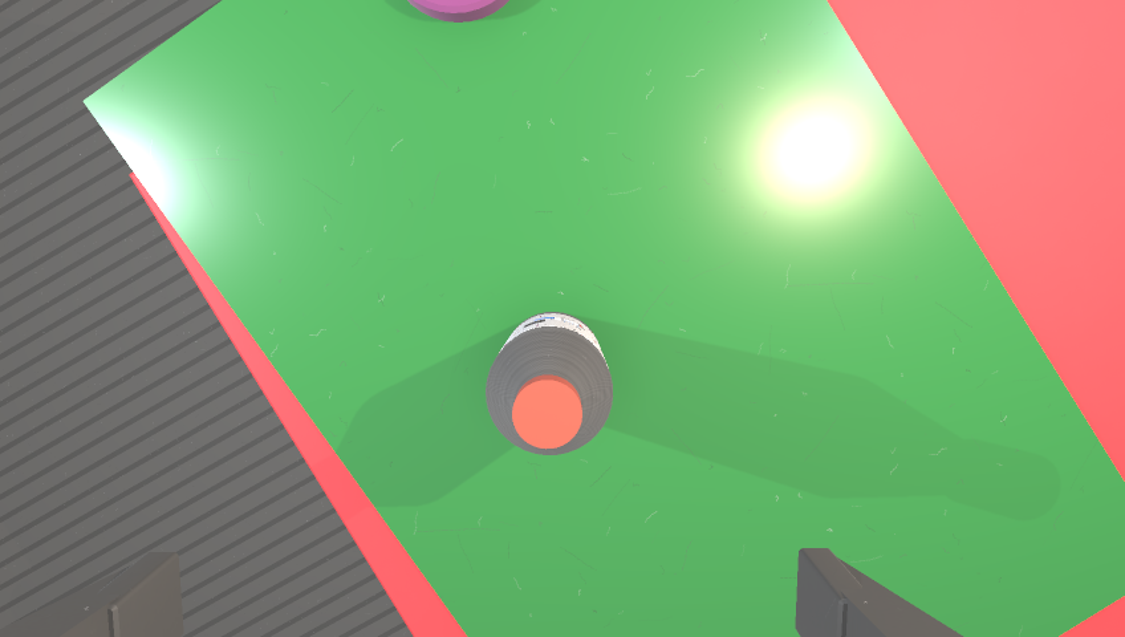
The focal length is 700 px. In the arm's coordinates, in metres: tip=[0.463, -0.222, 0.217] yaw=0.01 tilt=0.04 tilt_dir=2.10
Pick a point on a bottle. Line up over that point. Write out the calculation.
Bottle: at (549, 390)
Going straight down, the gripper lands at: (535, 387)
Offset right in the picture: about 0.007 m
Offset up in the picture: about -0.001 m
Picture right, in the arm's axes = (cos(yaw), sin(yaw)) = (cos(0.01), sin(0.01)) = (1.000, 0.010)
Picture up, in the arm's axes = (-sin(yaw), cos(yaw)) = (-0.010, 1.000)
Move = offset right * picture right + offset up * picture up = 0.007 * (1.000, 0.010) + (-0.001) * (-0.010, 1.000) = (0.007, -0.001) m
Goal = tip + move = (0.463, -0.222) + (0.007, -0.001) = (0.470, -0.223) m
Length of the move = sqrt(0.007^2 + (-0.001)^2) = 0.007 m
Lined up before moving (within 0.02 m)? 0.007 < 0.02, so yes
